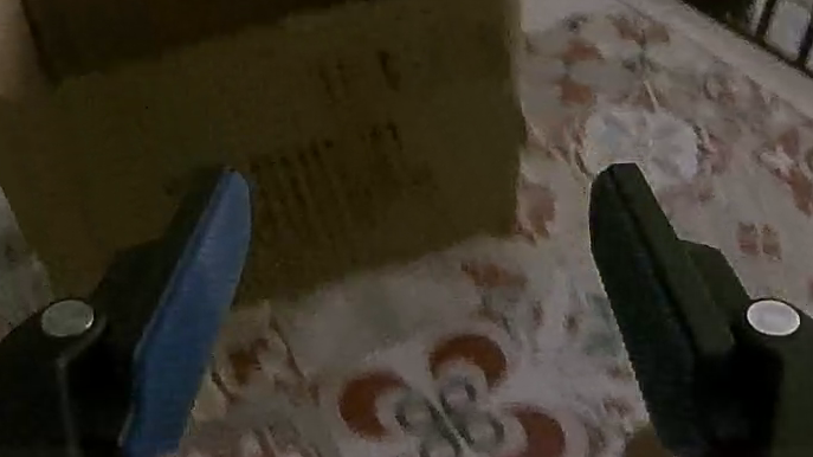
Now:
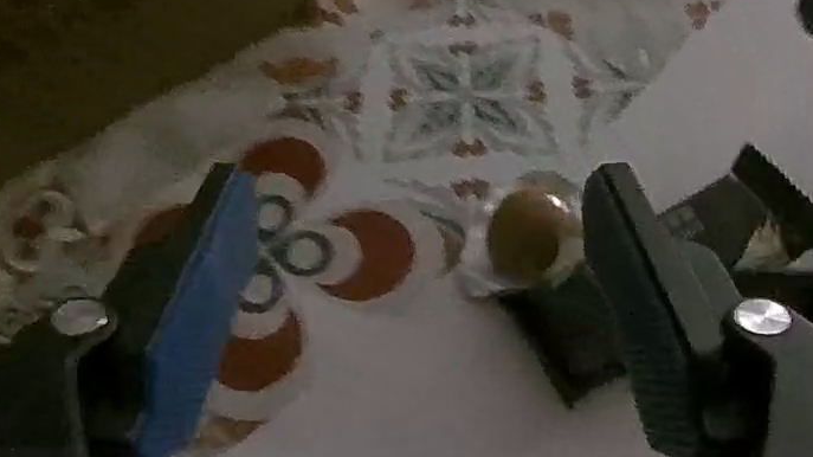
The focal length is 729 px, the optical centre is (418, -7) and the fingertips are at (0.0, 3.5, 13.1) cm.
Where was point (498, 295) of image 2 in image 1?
out of view
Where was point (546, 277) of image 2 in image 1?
out of view
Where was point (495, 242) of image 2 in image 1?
[628, 452]
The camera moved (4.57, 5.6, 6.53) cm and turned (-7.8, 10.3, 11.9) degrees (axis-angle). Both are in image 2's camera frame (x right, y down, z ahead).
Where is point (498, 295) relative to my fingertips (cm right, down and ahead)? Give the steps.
Same point in image 1: out of view, so can't triangulate
Depth ≈ 18.7 cm
Right of the camera ≈ 2.2 cm
Down from the camera ≈ 8.3 cm
From the fingertips = (right, down, depth) - fingertips = (2.2, 8.3, 18.7) - (0.0, 3.5, 13.1) = (2.2, 4.8, 5.6) cm
Would the fingertips close on that exact spot? no
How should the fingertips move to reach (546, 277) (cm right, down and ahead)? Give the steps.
Same point in image 1: out of view, so can't triangulate
Depth ≈ 18.8 cm
Right of the camera ≈ 3.5 cm
Down from the camera ≈ 7.8 cm
From the fingertips = (right, down, depth) - fingertips = (3.5, 7.8, 18.8) - (0.0, 3.5, 13.1) = (3.5, 4.3, 5.7) cm
Would the fingertips close on that exact spot? no
